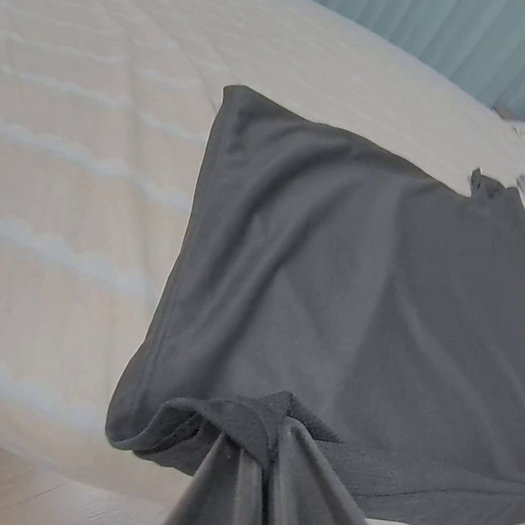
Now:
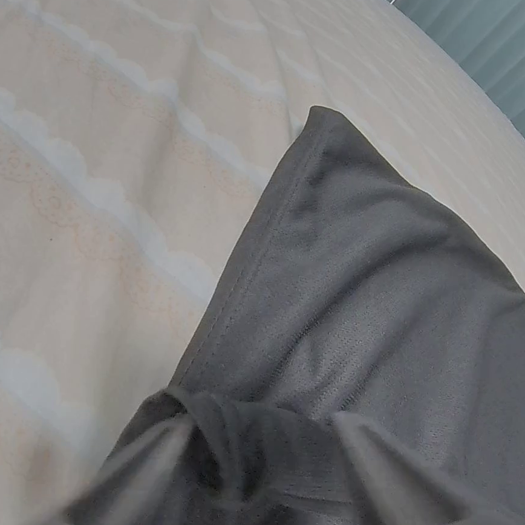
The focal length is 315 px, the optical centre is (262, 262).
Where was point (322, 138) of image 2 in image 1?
[236, 104]
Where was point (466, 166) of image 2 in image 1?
[366, 101]
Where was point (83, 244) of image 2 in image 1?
[108, 193]
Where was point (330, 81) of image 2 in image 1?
[235, 67]
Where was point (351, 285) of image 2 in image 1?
[278, 183]
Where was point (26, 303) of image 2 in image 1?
[85, 228]
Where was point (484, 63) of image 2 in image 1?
[380, 13]
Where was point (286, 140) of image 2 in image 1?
[213, 113]
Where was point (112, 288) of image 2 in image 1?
[132, 211]
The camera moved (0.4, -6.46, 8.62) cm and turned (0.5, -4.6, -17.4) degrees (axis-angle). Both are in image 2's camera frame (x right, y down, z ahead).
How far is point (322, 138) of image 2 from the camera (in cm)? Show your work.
Same point in image 1: (236, 104)
Lens distortion: too large to triangulate
Depth by eye ≈ 20.3 cm
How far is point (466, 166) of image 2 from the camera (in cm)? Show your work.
Same point in image 1: (366, 101)
Lens distortion: too large to triangulate
Depth by eye ≈ 37.9 cm
